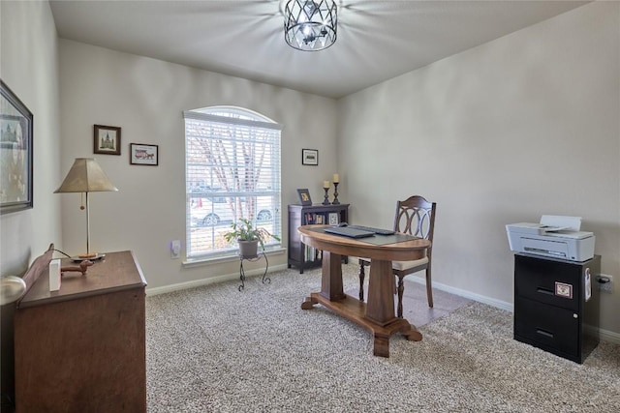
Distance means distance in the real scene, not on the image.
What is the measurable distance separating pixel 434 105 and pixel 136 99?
314 cm

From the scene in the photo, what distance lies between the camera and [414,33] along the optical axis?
8.66 feet

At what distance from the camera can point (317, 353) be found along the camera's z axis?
80.7 inches

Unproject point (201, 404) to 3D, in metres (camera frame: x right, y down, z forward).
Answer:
(-0.57, 1.04, 1.57)

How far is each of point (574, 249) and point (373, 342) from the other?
1.46m

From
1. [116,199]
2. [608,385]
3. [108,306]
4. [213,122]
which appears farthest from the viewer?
[213,122]

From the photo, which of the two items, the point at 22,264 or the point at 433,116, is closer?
the point at 22,264

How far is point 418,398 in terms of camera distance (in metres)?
1.61

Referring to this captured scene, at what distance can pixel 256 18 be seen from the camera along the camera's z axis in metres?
2.40

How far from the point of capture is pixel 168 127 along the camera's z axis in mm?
3221

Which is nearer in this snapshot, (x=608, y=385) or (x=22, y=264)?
(x=22, y=264)

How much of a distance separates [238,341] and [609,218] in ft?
9.40

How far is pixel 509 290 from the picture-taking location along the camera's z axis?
9.02ft

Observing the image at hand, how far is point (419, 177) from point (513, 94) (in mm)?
1188

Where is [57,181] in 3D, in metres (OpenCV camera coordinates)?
(-2.12, -0.21, 2.52)

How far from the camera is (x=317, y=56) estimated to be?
3072 mm

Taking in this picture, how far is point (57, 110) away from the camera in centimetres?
256

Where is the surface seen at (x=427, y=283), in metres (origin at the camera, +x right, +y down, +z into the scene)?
(1.10, 0.73, 2.81)

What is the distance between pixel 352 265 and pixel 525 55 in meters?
3.04

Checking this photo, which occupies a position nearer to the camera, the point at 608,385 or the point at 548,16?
the point at 608,385

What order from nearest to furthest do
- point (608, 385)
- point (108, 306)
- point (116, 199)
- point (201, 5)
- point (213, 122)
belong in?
point (108, 306) → point (608, 385) → point (201, 5) → point (116, 199) → point (213, 122)

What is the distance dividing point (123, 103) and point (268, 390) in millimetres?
2915

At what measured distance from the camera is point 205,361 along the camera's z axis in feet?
6.45
